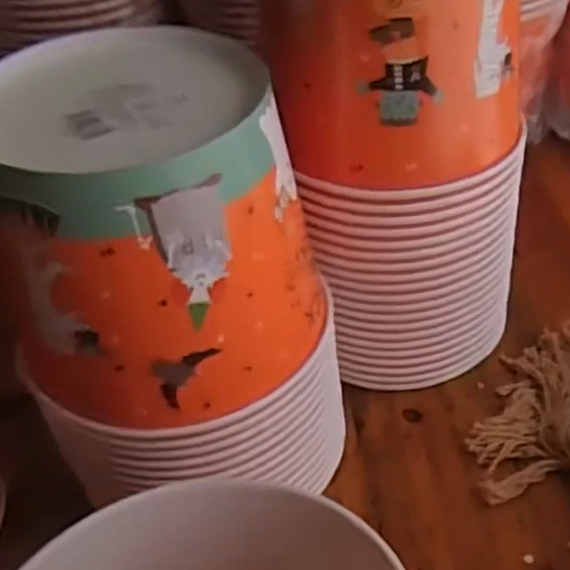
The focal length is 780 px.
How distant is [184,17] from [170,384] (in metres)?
0.39

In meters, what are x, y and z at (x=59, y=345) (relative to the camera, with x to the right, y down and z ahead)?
(-0.099, 0.028, 0.366)

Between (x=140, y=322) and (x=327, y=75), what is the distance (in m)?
0.16

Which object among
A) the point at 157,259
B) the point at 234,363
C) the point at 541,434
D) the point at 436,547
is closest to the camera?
the point at 157,259

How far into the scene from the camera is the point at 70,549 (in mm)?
304

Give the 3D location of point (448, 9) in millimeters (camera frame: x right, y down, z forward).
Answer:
(79, -131, 383)

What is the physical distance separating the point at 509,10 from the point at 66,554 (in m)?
0.34

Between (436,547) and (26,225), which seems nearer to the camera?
(26,225)

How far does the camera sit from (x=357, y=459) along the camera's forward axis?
481 millimetres

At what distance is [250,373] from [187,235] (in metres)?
0.08

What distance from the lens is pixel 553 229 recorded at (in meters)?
0.63

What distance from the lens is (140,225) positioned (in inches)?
12.80

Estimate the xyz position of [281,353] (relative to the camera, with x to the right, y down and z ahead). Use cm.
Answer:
(-0.1, 3.4, 38.6)

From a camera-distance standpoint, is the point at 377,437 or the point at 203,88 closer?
the point at 203,88

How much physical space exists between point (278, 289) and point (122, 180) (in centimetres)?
9.4

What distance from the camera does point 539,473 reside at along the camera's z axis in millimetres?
450

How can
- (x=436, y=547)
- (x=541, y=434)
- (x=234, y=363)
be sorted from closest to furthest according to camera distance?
(x=234, y=363), (x=436, y=547), (x=541, y=434)

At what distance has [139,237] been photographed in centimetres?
32.8

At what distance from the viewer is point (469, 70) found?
403 mm

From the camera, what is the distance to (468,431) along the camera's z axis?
0.48 metres

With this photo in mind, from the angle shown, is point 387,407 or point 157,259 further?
point 387,407

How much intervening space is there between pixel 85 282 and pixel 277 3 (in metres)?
0.18

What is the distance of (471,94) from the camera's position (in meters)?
0.41
